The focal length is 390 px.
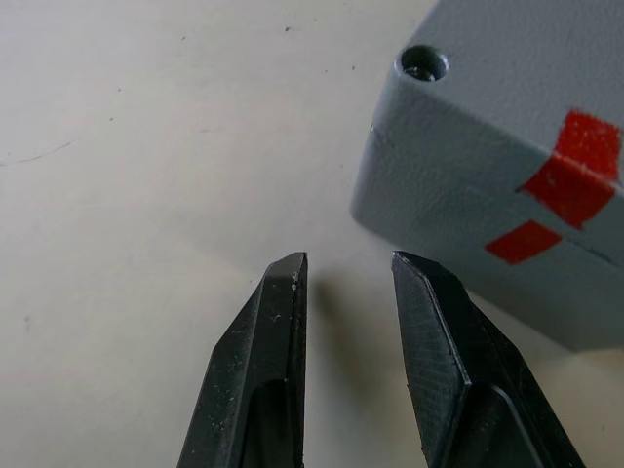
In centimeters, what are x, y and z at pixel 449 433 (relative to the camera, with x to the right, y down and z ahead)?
(2.2, 3.3, 6.3)

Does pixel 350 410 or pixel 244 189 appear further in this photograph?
pixel 244 189

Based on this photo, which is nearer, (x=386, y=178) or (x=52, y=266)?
(x=386, y=178)

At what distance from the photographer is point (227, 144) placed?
0.122 metres

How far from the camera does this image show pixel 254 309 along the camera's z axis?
0.237 feet

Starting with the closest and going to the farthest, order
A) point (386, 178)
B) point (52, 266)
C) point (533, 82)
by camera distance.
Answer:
point (533, 82) < point (386, 178) < point (52, 266)

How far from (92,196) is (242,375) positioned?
0.084 meters

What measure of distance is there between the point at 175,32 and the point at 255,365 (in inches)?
5.03

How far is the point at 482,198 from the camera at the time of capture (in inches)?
2.84

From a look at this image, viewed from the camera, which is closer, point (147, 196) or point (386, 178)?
point (386, 178)

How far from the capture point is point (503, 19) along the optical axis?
67mm

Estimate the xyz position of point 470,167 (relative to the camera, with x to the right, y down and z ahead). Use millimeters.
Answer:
(28, -11, 67)

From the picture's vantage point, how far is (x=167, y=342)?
101mm

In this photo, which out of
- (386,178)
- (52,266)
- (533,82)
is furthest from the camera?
(52,266)

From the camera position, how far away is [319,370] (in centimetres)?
9.9

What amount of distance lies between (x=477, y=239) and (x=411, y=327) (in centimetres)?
2.4

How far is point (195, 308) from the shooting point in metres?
0.104

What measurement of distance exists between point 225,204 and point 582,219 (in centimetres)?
8.7

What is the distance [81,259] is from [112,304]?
1.7cm

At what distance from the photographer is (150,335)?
0.334 ft

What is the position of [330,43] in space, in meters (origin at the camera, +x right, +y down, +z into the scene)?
(0.006, -0.068, 0.139)

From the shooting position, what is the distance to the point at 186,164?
0.119 meters
